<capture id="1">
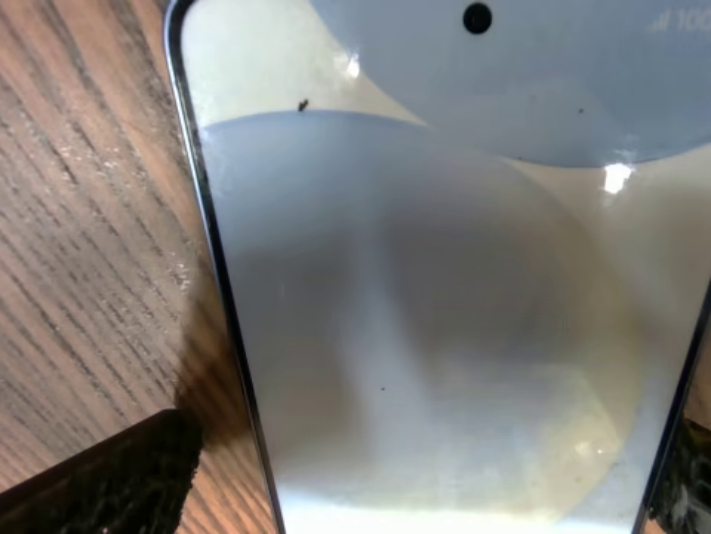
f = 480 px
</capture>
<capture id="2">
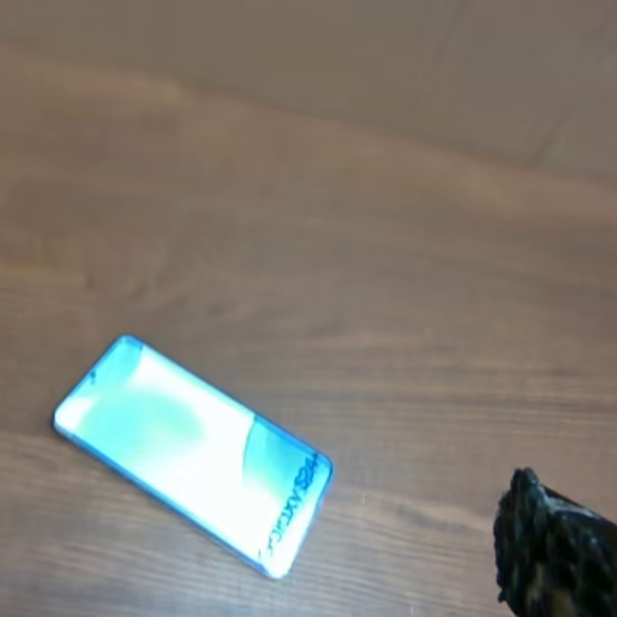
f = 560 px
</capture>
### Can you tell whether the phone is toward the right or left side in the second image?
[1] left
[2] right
[1]

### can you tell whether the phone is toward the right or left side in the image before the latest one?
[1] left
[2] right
[2]

